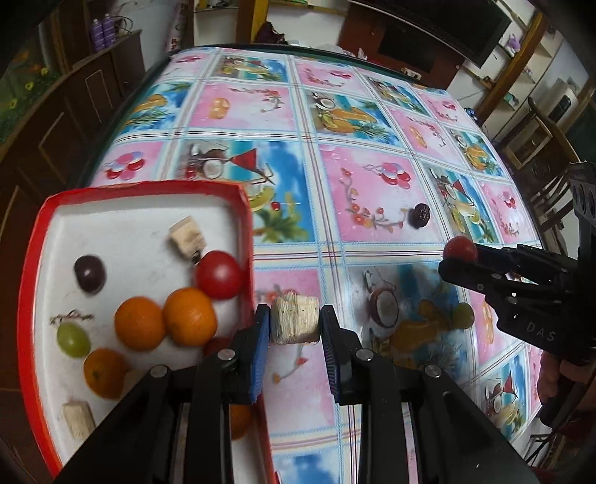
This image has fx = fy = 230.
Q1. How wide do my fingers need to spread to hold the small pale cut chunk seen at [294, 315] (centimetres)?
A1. 2.2 centimetres.

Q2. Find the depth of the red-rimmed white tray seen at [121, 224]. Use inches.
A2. 5.8 inches.

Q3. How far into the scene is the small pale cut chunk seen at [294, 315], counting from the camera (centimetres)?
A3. 10.3 centimetres.

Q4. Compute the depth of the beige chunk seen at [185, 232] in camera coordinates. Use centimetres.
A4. 13.7 centimetres.

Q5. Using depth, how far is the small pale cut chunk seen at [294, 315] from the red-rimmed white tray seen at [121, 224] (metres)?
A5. 0.159 metres.

